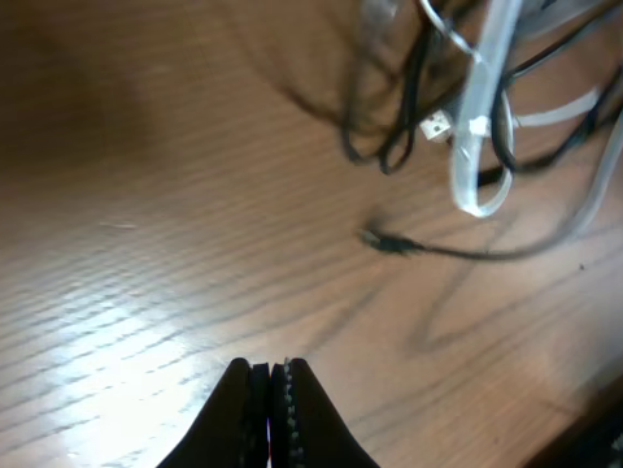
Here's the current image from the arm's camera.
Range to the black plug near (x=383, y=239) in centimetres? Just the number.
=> 21.8
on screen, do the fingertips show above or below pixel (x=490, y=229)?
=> below
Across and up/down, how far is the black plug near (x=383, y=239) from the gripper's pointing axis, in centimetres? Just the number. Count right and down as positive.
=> (+5.9, +2.6)
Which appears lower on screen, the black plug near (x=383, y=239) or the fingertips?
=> the fingertips
